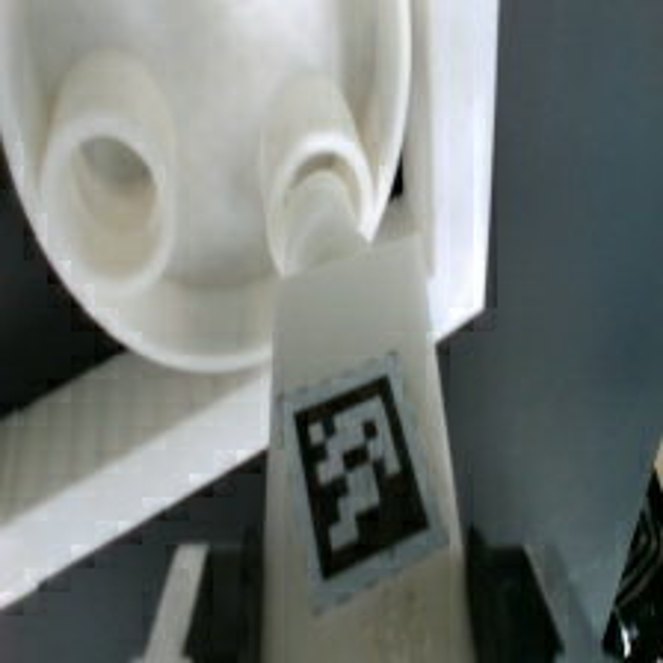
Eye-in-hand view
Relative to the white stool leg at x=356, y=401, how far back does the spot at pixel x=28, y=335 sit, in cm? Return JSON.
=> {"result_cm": 7.9}
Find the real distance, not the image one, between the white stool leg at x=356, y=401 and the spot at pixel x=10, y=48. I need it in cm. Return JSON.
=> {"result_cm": 9.3}
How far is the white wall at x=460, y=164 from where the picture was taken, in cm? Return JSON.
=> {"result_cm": 14.5}
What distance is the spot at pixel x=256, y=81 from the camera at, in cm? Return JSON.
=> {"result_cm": 14.2}
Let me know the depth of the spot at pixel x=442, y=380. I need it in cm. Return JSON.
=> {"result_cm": 22.9}
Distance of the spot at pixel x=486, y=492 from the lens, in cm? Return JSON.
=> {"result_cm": 28.0}
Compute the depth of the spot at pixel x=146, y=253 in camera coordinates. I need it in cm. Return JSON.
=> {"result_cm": 13.8}
